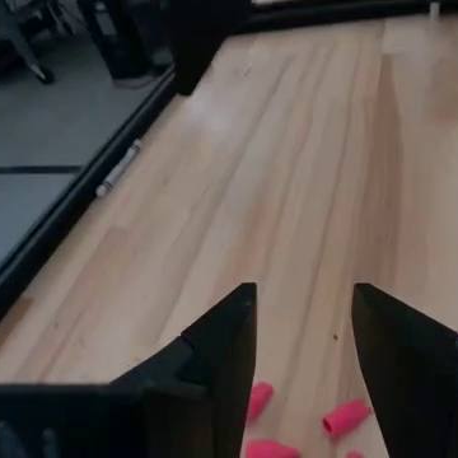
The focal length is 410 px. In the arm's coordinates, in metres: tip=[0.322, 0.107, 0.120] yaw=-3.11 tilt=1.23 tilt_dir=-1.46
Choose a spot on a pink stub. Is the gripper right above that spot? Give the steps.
Pink stub: pixel (353, 412)
Going straight down, the gripper lands: below the image
Offset right in the image ≈ 0.004 m
Offset up in the image ≈ 0.026 m
Image right, in the arm's axes = (cos(yaw), sin(yaw)) = (cos(-3.11), sin(-3.11)) = (-1.000, -0.032)
Image up, in the arm's axes = (-sin(yaw), cos(yaw)) = (0.032, -1.000)
Move = offset right * image right + offset up * image up = 0.004 * (-1.000, -0.032) + 0.026 * (0.032, -1.000) = (-0.003, -0.026) m
New position = tip + move = (0.322, 0.107) + (-0.003, -0.026) = (0.319, 0.081) m
Distance to move = sqrt((-0.003)^2 + (-0.026)^2) = 0.026 m
Lined up (within 0.02 m)? 0.026 >= 0.02, so no
